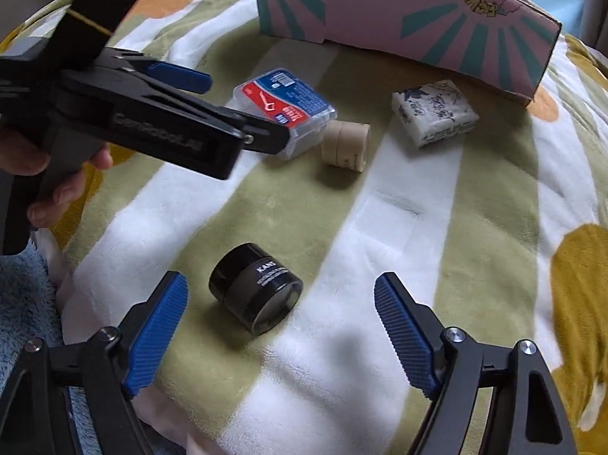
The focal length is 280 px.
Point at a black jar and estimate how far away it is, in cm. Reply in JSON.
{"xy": [256, 296], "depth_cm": 11.4}
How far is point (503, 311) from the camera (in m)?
0.110
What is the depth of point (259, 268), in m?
0.120
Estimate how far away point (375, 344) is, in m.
0.117
